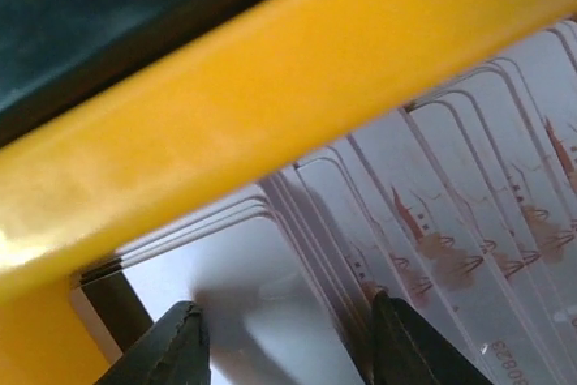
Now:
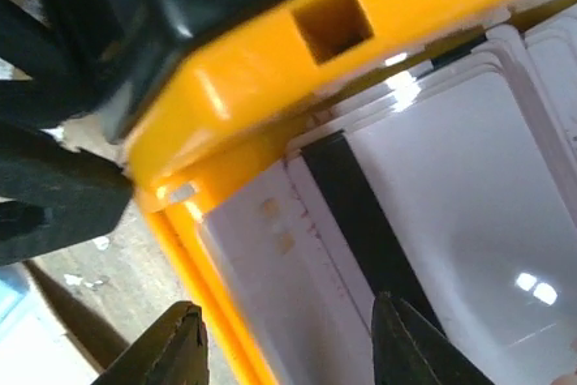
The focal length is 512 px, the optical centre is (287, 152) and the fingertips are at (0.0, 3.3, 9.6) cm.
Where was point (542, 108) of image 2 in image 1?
[324, 234]
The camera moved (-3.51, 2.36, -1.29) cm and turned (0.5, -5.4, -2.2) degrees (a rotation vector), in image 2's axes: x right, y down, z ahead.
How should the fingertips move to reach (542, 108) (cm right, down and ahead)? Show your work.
In image 1: (324, 234)
Lens distortion: small
With the camera's turn undone = (324, 234) rotated by (-0.5, 5.4, 2.2) degrees = (370, 242)
Parallax in x = 370 - 542 = -172 px
Pixels from centre = 370 - 287 = 83 px
Depth = (focal length × move right - pixels from centre × move ahead) / parallax = (512 × (-3.51) - 83 × (-1.29)) / (-172) = (-1797.12 - (-107.07)) / (-172) = -1690.05 / (-172) = 9.8 cm
Right of the camera = (x - centre x) × depth / focal length = (542 - 287) × 9.8 / 512 = 4.9 cm
Down from the camera = (y - centre y) × depth / focal length = (108 - 152) × 9.8 / 512 = -0.8 cm
From the fingertips = (right, down, depth) - fingertips = (4.9, -0.8, 9.8) - (0.0, 3.3, 9.6) = (4.9, -4.1, 0.2) cm
Between the fingers? no
